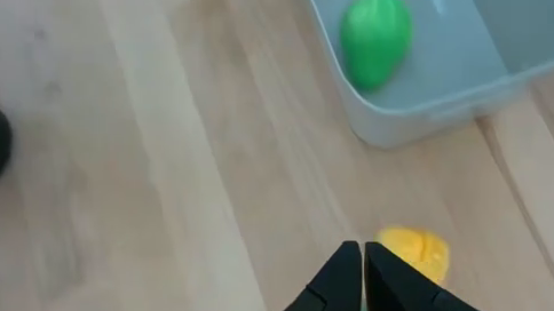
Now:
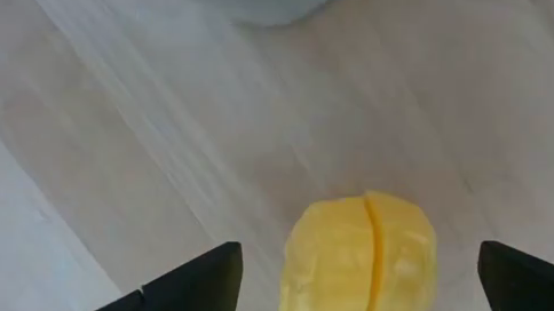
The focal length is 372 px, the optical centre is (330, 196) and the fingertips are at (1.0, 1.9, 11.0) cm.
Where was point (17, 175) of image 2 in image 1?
[220, 188]
